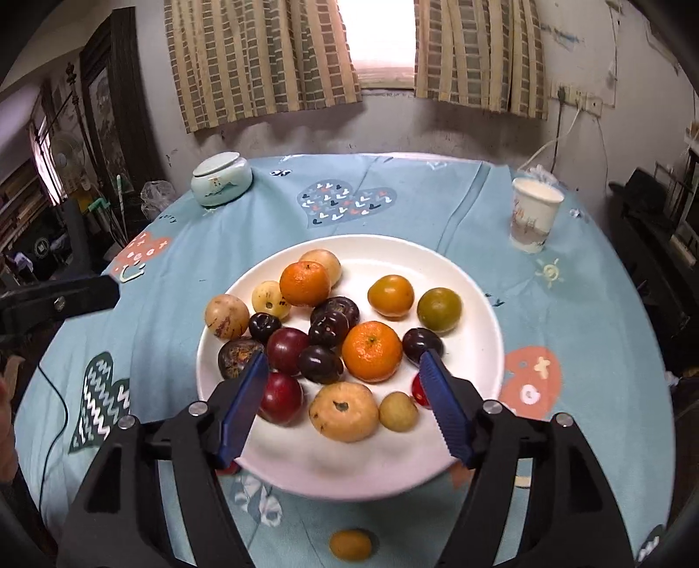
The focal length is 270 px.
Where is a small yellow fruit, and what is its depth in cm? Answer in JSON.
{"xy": [268, 298], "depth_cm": 23.8}
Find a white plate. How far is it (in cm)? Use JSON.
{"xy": [292, 458], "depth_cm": 16.2}
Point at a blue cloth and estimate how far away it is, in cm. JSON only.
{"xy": [158, 324], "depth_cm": 27.5}
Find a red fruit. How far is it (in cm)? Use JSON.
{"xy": [282, 399], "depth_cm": 16.7}
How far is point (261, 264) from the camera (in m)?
0.279
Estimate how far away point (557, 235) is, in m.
0.298
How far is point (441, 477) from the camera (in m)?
0.144
